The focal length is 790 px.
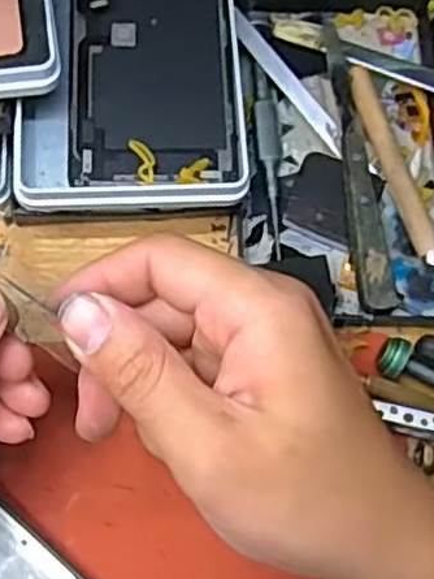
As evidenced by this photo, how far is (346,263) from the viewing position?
37.0cm

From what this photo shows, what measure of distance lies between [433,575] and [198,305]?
0.339 ft

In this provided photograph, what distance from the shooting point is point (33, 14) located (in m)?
0.319

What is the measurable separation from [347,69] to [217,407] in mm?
223

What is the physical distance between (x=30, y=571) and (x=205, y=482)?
11.9cm

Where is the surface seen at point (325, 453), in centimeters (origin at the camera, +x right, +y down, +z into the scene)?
(3.0, 4.6, 22.8)

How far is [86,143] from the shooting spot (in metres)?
0.344

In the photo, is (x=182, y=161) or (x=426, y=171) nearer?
(x=182, y=161)

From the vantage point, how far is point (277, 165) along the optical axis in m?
0.378

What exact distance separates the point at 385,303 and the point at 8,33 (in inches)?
7.75

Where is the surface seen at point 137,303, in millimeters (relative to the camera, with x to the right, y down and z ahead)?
(-27, 5, 259)

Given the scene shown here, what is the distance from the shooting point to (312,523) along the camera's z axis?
0.228 m

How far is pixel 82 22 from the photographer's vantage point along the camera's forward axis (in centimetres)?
36.2

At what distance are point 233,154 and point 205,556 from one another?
170 millimetres

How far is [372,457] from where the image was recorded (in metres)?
0.235

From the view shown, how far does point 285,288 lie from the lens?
23.9 centimetres

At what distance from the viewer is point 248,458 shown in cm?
22.4

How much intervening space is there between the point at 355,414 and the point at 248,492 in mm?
40

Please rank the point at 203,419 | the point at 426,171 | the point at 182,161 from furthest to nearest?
1. the point at 426,171
2. the point at 182,161
3. the point at 203,419

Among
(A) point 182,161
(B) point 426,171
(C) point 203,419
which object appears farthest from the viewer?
(B) point 426,171

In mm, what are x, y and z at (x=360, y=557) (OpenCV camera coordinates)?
(40, 76, 231)

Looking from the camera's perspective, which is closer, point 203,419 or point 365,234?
point 203,419
